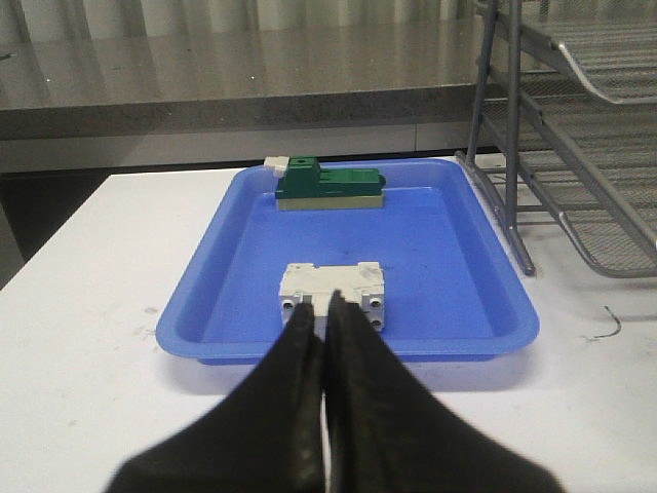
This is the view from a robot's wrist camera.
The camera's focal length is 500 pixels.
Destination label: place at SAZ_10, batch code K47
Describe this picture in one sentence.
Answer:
A dark gripper reaches over a blue tray holding a white block-like part and a green and beige one, on a white surface with a metal wire rack to the right.
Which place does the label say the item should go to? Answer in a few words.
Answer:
SAZ_10
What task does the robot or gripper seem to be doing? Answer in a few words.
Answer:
Handling blocks in a tray
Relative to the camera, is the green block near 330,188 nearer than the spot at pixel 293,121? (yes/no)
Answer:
yes
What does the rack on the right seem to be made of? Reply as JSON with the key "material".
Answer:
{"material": "metal"}
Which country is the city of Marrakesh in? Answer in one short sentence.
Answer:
Marrakesh is in Morocco.
